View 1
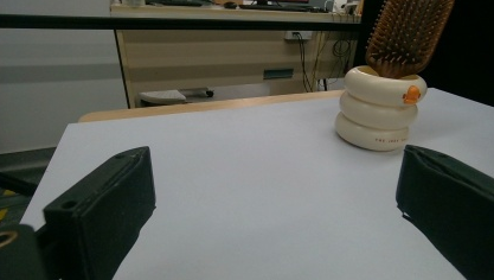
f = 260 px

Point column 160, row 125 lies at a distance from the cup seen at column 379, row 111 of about 31 cm.
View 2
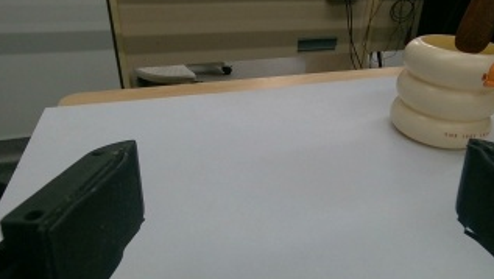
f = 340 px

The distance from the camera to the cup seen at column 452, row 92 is 31 cm.
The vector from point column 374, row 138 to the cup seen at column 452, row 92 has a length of 9 cm.
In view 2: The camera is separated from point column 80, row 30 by 126 cm.
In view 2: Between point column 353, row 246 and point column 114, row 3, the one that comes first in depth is point column 353, row 246.
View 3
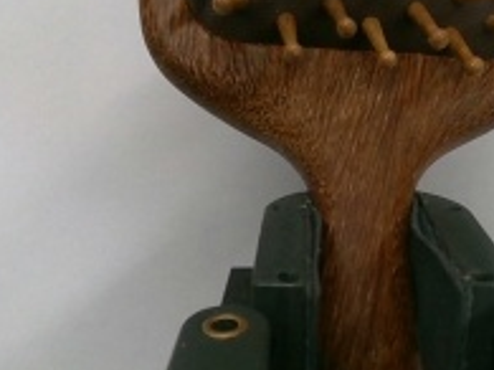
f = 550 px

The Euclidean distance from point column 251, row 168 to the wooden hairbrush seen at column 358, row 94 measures 8 cm.
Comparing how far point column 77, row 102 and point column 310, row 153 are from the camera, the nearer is point column 310, row 153.
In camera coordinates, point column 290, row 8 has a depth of 9 cm.
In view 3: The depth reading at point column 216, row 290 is 15 cm.
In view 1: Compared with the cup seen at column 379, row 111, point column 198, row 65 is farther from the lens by 112 cm.
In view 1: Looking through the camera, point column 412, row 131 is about 42 cm away.
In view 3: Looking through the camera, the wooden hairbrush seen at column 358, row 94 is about 9 cm away.
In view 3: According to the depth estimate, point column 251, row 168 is 17 cm from the camera.
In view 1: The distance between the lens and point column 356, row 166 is 32 cm.
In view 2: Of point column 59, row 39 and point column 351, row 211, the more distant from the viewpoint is point column 59, row 39.
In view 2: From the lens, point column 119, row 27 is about 133 cm away.
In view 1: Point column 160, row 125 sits 39 cm from the camera.
